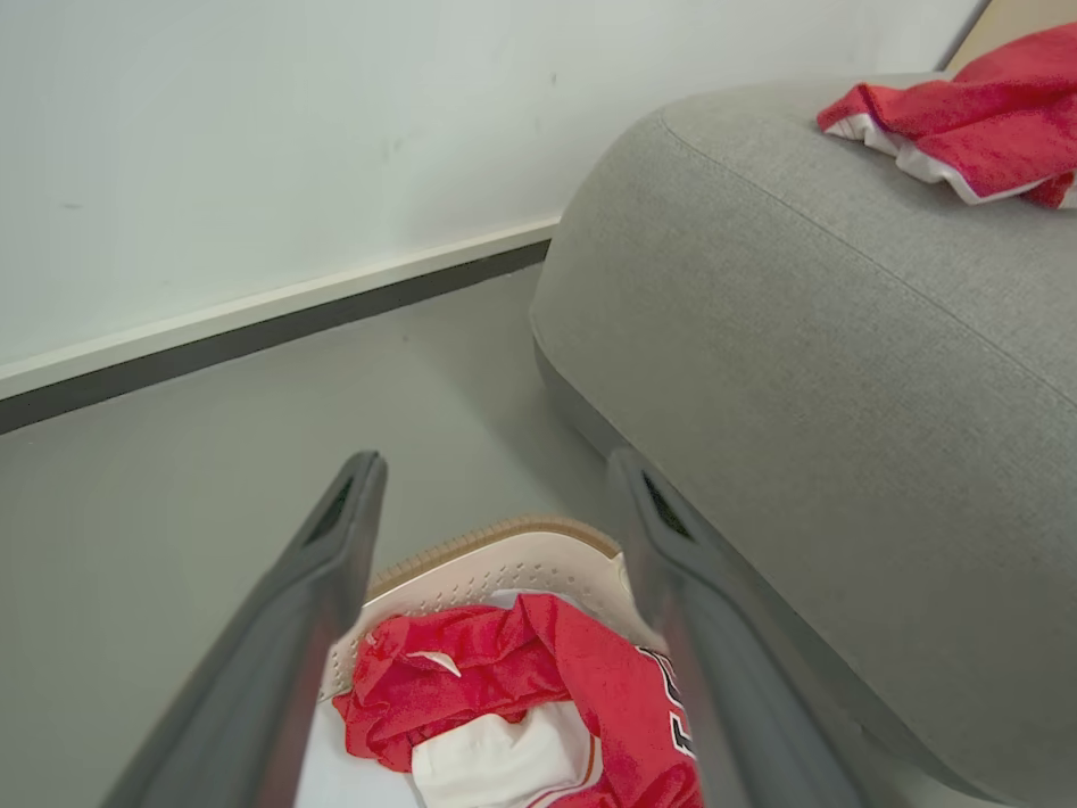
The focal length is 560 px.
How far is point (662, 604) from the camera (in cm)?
8.0
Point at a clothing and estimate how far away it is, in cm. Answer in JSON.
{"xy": [1042, 123], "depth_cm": 30.4}
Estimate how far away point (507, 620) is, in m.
0.370
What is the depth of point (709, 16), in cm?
68.3
